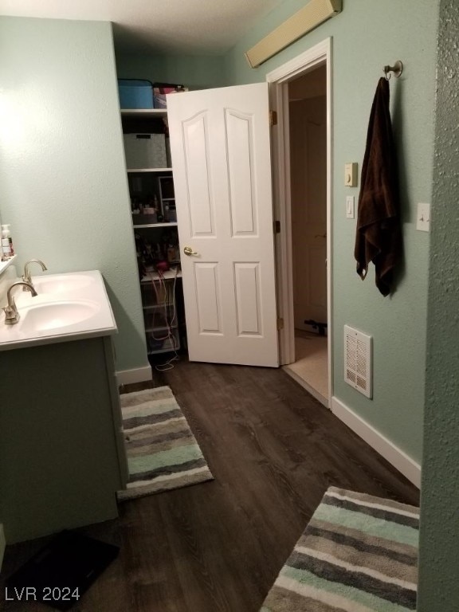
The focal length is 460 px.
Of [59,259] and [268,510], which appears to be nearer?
[268,510]

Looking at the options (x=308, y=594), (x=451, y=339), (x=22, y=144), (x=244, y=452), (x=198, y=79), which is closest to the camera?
(x=451, y=339)

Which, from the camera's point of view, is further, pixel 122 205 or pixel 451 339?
pixel 122 205

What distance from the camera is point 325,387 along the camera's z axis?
3.14 metres

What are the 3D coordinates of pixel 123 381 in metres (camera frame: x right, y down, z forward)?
(-0.79, 0.56, 3.44)

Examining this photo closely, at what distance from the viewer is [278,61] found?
2.94 m

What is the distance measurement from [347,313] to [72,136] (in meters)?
2.07

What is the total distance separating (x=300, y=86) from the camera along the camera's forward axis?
13.0 ft

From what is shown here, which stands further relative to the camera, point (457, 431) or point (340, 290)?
point (340, 290)

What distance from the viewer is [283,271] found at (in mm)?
3391

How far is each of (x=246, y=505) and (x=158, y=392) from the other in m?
1.33

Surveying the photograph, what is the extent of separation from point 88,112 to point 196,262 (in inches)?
49.5

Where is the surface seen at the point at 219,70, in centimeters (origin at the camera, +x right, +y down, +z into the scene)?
(-8, -198, 389)

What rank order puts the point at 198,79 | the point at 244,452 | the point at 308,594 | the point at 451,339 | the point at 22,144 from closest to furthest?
the point at 451,339, the point at 308,594, the point at 244,452, the point at 22,144, the point at 198,79

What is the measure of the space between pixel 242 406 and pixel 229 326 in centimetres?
79

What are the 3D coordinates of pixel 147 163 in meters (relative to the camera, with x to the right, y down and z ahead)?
(-0.64, -1.10, 3.56)

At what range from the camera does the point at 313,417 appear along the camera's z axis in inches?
110

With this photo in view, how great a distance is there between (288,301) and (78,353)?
6.42 feet

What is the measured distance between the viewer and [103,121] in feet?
9.98

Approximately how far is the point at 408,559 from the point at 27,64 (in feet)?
10.8

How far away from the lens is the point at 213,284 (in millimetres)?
3557

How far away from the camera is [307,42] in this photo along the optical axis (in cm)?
257

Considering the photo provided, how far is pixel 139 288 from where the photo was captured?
3.36 metres
